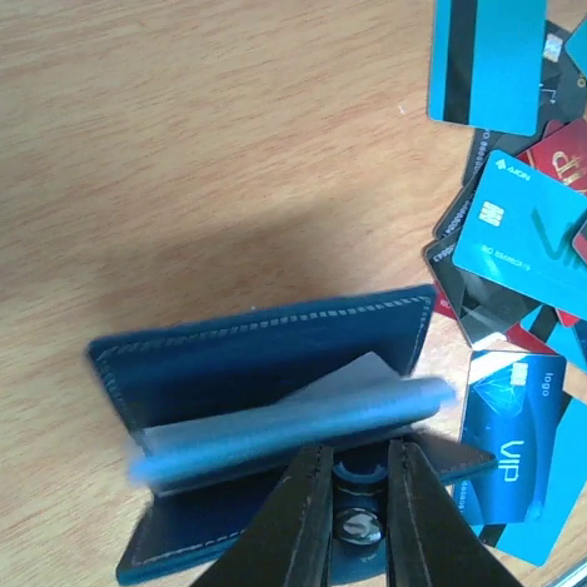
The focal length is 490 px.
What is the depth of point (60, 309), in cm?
16.9
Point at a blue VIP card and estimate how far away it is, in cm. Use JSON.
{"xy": [526, 215], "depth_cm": 22.2}
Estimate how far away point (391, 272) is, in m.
0.208
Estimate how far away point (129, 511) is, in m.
0.183
